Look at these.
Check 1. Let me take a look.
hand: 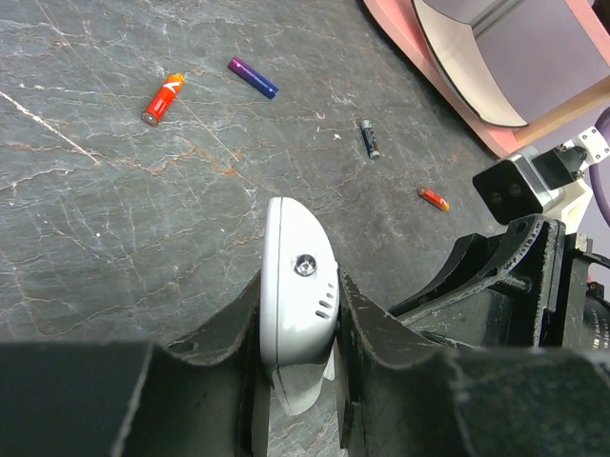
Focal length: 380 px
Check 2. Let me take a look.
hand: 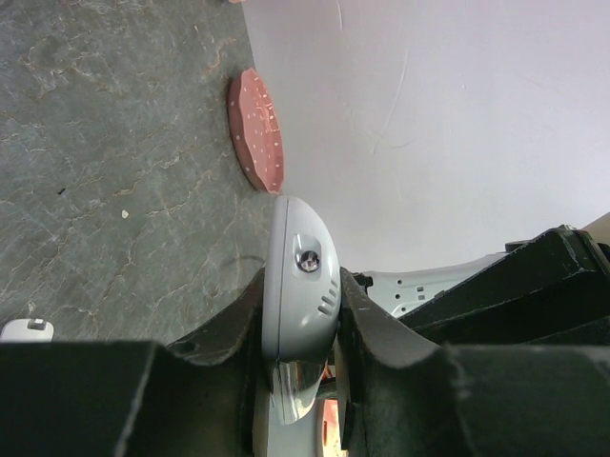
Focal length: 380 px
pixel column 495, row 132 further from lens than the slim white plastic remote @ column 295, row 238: Yes.
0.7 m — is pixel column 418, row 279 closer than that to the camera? Yes.
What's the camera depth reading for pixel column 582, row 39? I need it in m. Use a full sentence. Pixel column 582, row 39 has a depth from the camera of 0.624 m.
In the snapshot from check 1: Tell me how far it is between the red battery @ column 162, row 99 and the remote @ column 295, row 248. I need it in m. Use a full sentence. Measured in 3D, the distance from the red battery @ column 162, row 99 to the remote @ column 295, row 248 is 0.185 m.
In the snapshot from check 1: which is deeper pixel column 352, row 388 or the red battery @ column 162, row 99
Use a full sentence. For pixel column 352, row 388 versus the red battery @ column 162, row 99, the deeper object is the red battery @ column 162, row 99.
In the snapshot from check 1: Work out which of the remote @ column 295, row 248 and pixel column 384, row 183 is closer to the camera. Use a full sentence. Looking at the remote @ column 295, row 248 and pixel column 384, row 183, what sits nearer the lens is the remote @ column 295, row 248.
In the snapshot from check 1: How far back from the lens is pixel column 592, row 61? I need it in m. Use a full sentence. The distance from the camera to pixel column 592, row 61 comes out to 0.646 m.
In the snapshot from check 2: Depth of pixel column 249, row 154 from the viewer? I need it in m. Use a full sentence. From where the picture was taken, pixel column 249, row 154 is about 0.511 m away.
